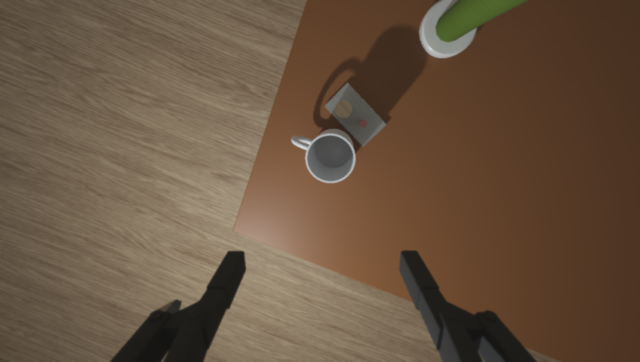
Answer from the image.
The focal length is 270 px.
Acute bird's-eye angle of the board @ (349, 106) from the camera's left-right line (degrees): 45 deg
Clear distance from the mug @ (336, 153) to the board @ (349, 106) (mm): 6 millimetres
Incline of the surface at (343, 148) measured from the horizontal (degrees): 0 deg
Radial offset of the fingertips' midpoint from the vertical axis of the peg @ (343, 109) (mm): 83 millimetres
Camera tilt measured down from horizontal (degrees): 74 deg
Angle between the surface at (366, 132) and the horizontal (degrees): 0 deg
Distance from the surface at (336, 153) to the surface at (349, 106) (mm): 102 millimetres
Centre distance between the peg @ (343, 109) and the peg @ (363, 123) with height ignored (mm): 43 millimetres
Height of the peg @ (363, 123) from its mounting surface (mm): 38 millimetres
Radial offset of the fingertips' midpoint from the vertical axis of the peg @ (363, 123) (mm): 71 millimetres
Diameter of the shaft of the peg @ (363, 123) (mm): 13 millimetres
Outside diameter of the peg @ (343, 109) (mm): 30 millimetres
